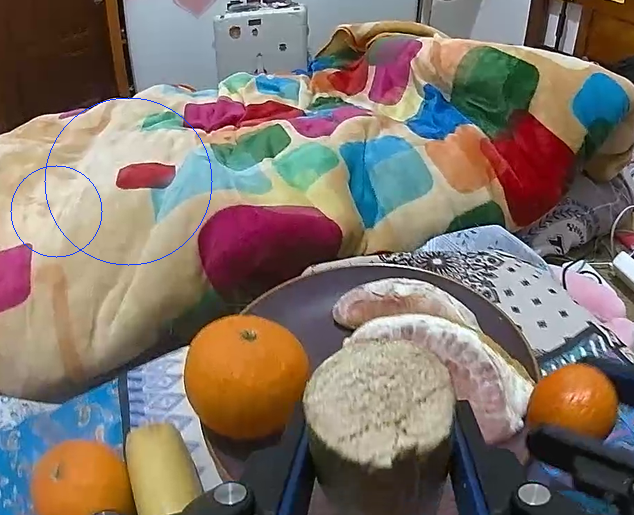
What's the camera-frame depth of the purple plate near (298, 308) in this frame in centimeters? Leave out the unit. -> 29.3
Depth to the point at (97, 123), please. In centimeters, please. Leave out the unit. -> 76.1
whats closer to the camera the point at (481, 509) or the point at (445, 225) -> point at (481, 509)
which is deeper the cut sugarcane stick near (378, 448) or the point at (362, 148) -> point at (362, 148)
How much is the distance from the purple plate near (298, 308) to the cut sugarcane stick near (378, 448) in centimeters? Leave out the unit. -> 21.5
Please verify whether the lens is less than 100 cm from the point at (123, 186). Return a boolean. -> true
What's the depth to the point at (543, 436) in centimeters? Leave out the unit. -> 12.1
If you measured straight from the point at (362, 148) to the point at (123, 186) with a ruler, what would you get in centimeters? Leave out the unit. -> 32.6
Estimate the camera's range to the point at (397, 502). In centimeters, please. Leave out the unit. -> 8.7
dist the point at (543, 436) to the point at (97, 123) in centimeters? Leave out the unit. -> 89.7
